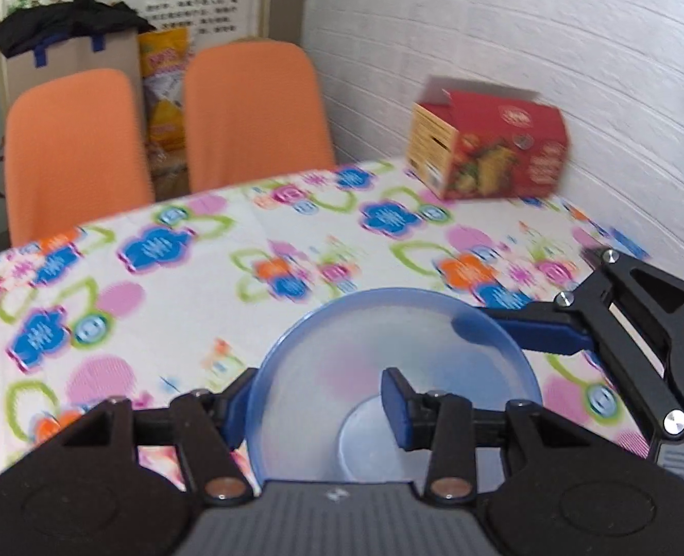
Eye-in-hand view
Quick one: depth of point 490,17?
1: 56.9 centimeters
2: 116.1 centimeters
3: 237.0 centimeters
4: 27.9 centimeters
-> 1
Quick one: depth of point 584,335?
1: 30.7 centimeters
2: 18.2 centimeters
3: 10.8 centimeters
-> 3
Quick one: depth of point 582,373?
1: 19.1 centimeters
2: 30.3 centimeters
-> 2
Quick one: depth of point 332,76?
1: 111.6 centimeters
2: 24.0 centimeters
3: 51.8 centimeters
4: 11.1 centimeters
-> 1
